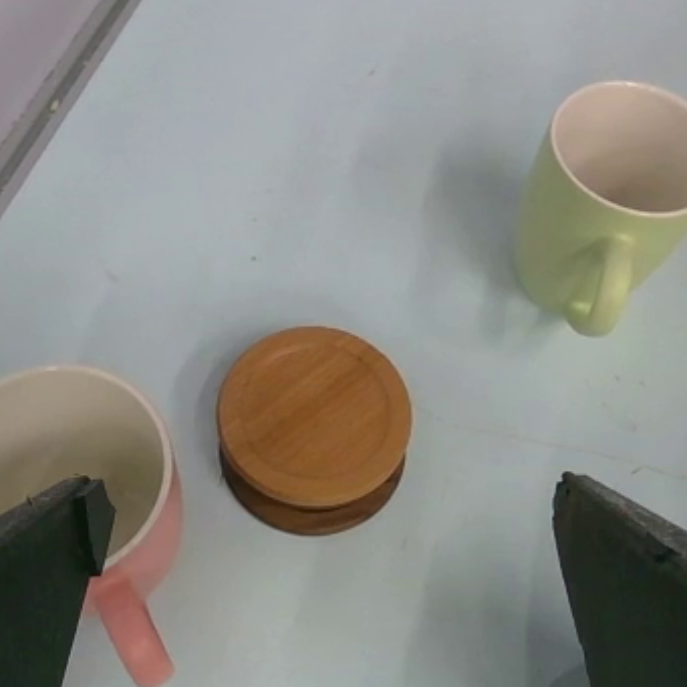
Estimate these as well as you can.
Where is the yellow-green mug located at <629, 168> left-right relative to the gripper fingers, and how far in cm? 15.4 centimetres right
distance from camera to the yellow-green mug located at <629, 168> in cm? 39.9 centimetres
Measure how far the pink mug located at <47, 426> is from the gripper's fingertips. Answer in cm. 19.0 centimetres
